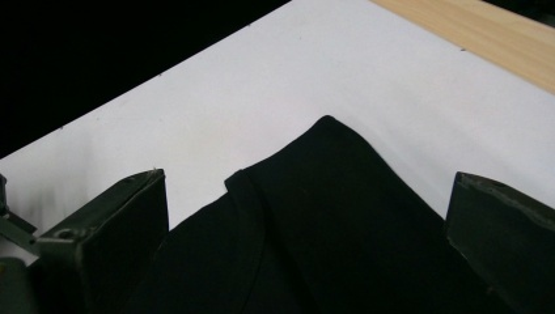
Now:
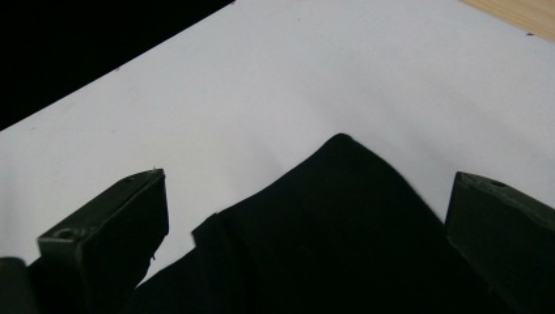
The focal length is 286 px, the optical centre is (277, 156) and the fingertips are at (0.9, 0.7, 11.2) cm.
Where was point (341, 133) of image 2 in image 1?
[327, 115]
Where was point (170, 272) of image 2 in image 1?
[208, 211]
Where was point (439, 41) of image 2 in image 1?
[400, 54]
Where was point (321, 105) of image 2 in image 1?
[315, 98]
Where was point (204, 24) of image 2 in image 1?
[227, 41]
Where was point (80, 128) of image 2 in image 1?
[134, 118]
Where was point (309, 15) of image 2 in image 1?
[308, 34]
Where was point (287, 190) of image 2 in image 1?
[291, 154]
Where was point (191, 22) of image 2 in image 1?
[216, 40]
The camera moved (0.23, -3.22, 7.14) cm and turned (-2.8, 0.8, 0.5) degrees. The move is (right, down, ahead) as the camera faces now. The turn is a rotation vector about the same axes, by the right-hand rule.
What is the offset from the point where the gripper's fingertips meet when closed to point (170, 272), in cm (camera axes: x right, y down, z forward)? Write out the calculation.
Match in image 1: (208, 211)
Lens distortion: small
With the camera's turn undone = (208, 211) rotated by (2.8, -0.8, -0.5) degrees = (205, 197)
Shift in y = 197 - 272 = -75 px
Pixels from centre = 197 - 156 = 41 px
Depth = (focal length × move down - pixels from centre × move ahead) / shift = (286 × (-3.22) - 41 × 7.14) / (-75) = (-920.92 - 292.74) / (-75) = -1213.66 / (-75) = 16.2 cm
Right of the camera = (x - centre x) × depth / focal length = (170 - 277) × 16.2 / 286 = -6.1 cm
Down from the camera = (y - centre y) × depth / focal length = (272 - 156) × 16.2 / 286 = 6.6 cm
From the fingertips = (right, down, depth) - fingertips = (-6.1, 6.6, 16.2) - (0.9, 0.7, 11.2) = (-7.0, 5.9, 5.0) cm
Between the fingers? no
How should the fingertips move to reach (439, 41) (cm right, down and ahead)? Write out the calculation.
Match in image 1: (400, 54)
Lens distortion: small
With the camera's turn undone = (400, 54) rotated by (2.8, -0.8, -0.5) degrees = (397, 38)
Shift in x = 397 - 439 = -42 px
Pixels from centre = 397 - 277 = 120 px
Depth = (focal length × move right - pixels from centre × move ahead) / shift = (286 × 0.23 - 120 × 7.14) / (-42) = (65.78 - 856.8) / (-42) = -791.02 / (-42) = 18.8 cm
Right of the camera ≈ 10.8 cm
Down from the camera ≈ -7.7 cm
From the fingertips = (right, down, depth) - fingertips = (10.8, -7.7, 18.8) - (0.9, 0.7, 11.2) = (9.9, -8.4, 7.6) cm
Between the fingers? no
